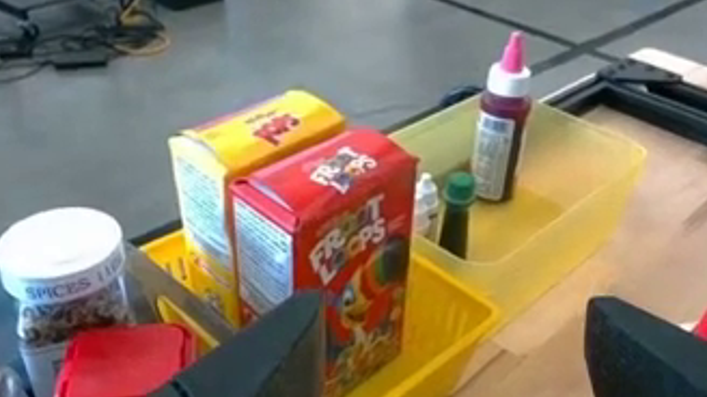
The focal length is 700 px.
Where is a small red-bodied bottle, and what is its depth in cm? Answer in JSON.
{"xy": [505, 104], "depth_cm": 46.2}
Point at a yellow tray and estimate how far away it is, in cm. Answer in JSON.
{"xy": [453, 316], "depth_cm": 34.1}
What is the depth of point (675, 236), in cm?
48.3
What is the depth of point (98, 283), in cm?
25.6
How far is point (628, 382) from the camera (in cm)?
9.1
